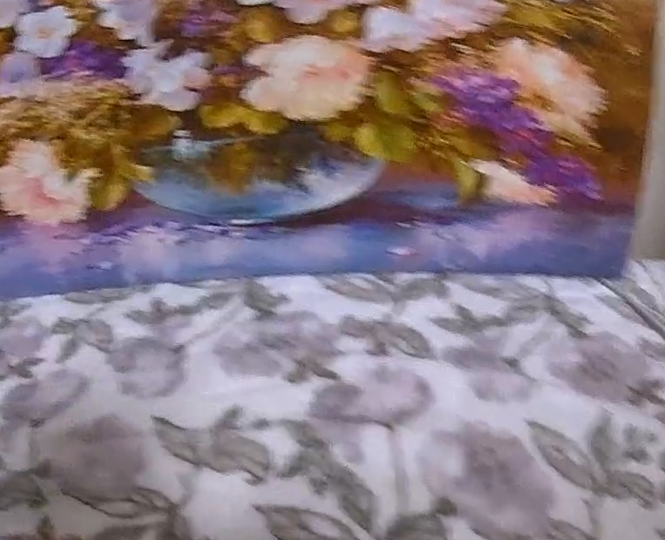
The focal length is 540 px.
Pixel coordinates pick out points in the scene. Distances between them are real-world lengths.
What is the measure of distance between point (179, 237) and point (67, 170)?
97 mm

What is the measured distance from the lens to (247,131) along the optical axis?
1.123 feet

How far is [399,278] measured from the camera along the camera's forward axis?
0.386 m

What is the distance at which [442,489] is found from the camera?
24.8 centimetres

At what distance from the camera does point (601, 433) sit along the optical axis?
273mm

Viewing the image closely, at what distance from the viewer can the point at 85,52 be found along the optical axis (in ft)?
1.017

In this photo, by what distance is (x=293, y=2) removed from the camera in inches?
11.90

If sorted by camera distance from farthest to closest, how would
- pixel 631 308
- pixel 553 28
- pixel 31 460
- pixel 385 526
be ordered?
pixel 631 308 > pixel 553 28 > pixel 31 460 > pixel 385 526

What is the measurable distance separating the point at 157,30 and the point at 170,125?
0.067 meters

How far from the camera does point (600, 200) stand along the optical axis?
359 mm

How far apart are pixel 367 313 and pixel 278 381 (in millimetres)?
82

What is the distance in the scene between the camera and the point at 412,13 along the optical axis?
0.306 meters

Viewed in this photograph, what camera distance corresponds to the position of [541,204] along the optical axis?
36.3 centimetres

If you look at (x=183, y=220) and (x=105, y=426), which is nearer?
(x=105, y=426)

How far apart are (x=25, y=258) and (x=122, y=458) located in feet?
0.683

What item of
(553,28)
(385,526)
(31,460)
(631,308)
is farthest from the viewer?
(631,308)

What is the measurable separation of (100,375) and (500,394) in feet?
0.819

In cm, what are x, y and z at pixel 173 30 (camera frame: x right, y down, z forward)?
(-9.2, -15.8, 30.8)

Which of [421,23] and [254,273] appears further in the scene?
[254,273]

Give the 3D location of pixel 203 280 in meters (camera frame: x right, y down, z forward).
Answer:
(-0.095, 0.006, 0.392)

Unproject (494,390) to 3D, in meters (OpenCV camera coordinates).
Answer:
(0.096, 0.067, 0.299)

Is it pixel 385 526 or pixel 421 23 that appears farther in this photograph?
pixel 421 23

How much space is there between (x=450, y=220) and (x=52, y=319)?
0.987 ft
